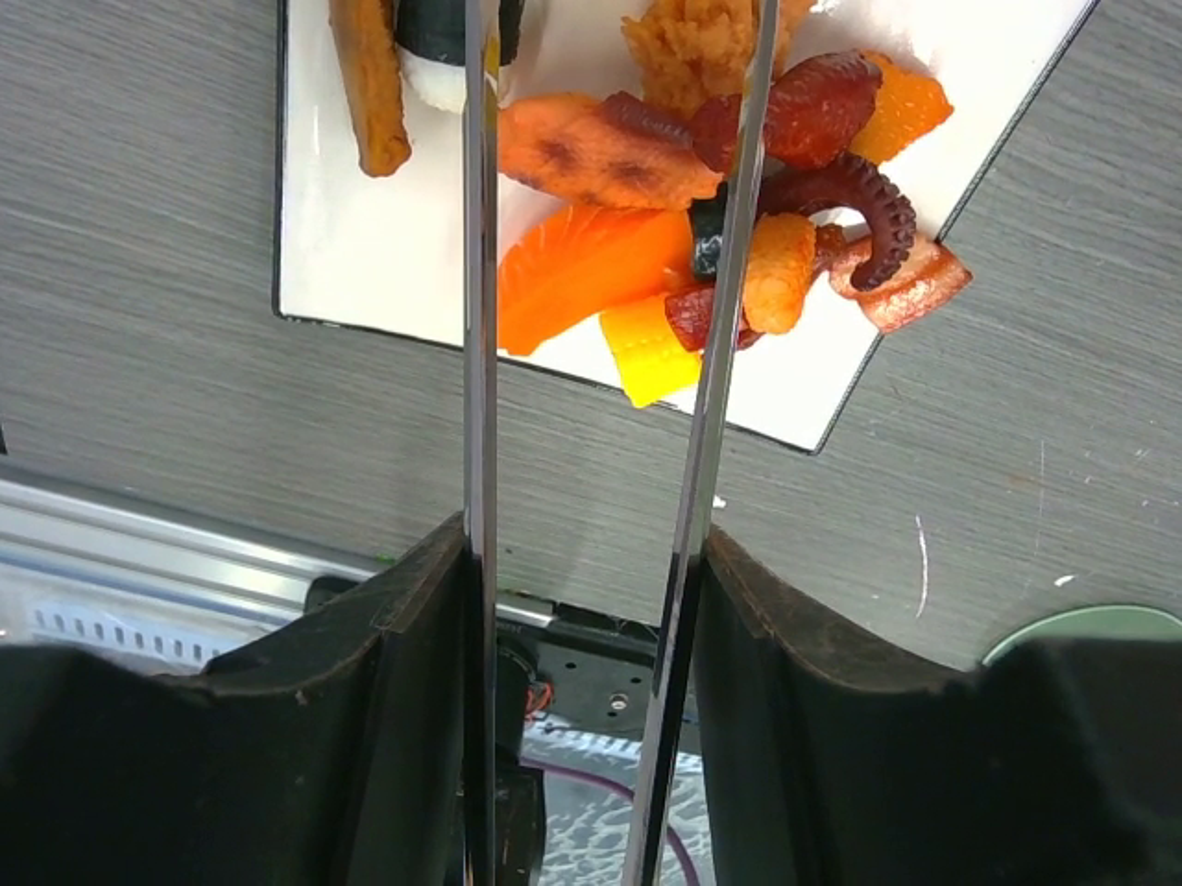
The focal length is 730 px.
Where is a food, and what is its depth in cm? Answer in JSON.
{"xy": [628, 157], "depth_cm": 18.9}
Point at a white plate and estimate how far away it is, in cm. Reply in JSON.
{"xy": [370, 259], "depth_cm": 24.4}
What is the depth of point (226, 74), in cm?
22.8
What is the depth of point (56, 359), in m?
0.302
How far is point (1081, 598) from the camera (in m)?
0.374
